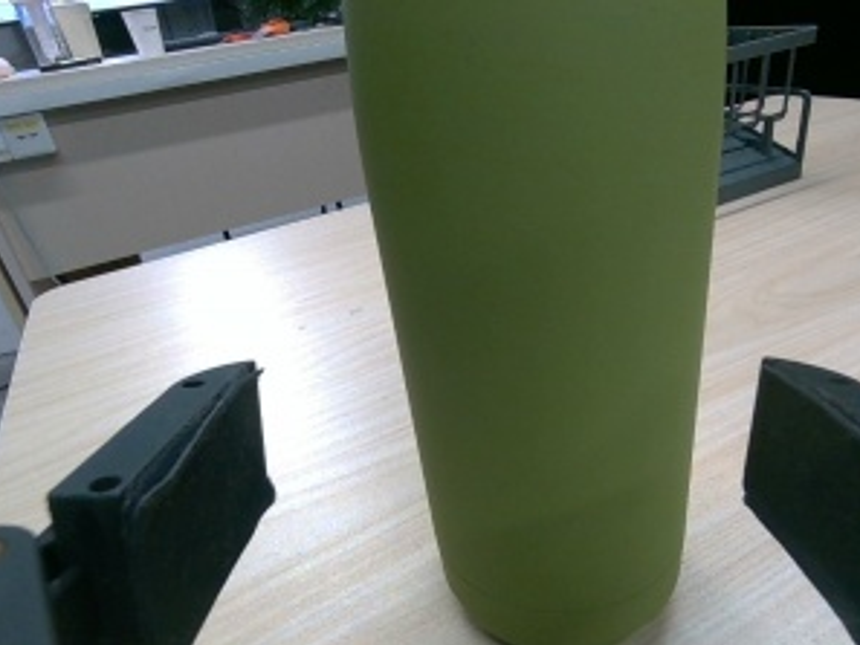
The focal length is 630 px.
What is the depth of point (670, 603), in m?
0.181
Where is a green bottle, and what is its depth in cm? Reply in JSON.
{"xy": [540, 105], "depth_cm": 9.8}
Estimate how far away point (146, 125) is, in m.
1.430
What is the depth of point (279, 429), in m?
0.283
